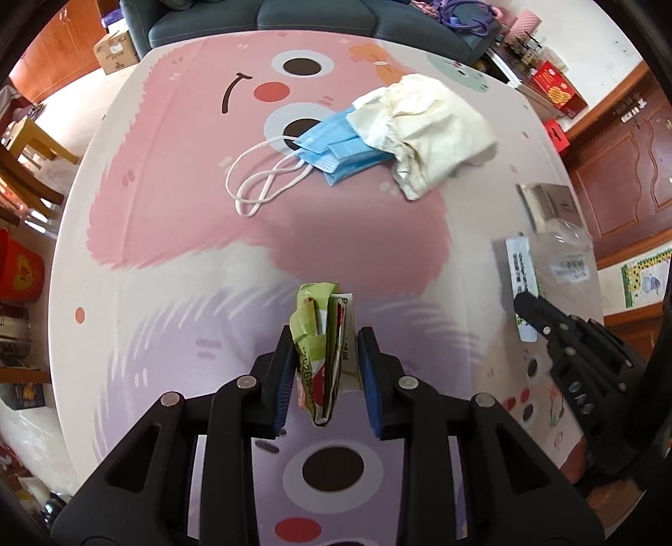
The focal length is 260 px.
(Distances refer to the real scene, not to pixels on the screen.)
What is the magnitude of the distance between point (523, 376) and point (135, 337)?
12.52 inches

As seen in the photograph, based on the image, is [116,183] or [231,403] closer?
[231,403]

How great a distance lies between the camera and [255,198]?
174 millimetres

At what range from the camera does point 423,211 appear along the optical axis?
19.6cm

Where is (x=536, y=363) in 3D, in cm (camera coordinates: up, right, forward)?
(-9.6, 20.3, 17.7)

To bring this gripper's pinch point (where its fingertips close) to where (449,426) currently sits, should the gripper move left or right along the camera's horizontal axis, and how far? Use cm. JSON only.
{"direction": "right", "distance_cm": 3.8}

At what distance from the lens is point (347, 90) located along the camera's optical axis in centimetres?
22.8

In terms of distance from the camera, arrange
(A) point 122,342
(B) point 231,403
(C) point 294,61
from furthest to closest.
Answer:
(C) point 294,61 → (A) point 122,342 → (B) point 231,403

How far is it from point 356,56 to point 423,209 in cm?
24.6

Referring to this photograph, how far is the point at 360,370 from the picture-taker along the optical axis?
10.6cm

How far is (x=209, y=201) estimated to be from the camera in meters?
0.168

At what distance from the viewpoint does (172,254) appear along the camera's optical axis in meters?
0.153

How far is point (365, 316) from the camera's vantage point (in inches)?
6.44

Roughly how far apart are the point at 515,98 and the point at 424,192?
14.33 inches

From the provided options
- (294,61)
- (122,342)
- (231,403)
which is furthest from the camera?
(294,61)

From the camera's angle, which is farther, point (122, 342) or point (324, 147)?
point (324, 147)

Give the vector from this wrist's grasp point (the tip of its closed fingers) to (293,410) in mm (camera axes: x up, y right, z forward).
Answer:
(-54, -22, 7)

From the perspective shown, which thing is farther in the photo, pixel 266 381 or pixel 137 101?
pixel 137 101

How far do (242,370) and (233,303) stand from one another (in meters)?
0.042

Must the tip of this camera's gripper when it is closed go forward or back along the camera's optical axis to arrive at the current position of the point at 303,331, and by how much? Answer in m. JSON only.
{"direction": "back", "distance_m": 0.026}

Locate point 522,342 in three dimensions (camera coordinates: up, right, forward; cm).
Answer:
(-7.1, 17.7, 18.0)

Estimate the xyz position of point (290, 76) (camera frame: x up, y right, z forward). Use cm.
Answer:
(20.5, -4.3, 22.2)

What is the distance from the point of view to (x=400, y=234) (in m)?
0.186

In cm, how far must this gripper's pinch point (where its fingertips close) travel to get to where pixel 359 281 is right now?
5.0

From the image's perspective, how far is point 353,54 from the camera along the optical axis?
0.850ft

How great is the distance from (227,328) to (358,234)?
0.354 feet

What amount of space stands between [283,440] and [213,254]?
12.9 centimetres
